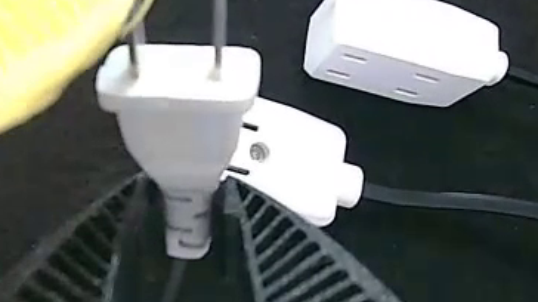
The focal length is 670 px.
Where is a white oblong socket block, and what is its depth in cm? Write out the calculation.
Pixel: (405, 43)
Edges: (309, 20), (506, 73)
Size in the image = sqrt((506 - 309)^2 + (73 - 20)^2) = 204 px
Actual size: about 5.7 cm
Distance = focal length * actual size / size in the image = 670 * 5.7 / 204 = 18.7 cm
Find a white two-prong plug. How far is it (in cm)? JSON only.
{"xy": [182, 96], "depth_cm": 10.3}
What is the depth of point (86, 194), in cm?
17.6
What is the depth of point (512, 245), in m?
0.200
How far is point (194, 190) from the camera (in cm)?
11.9
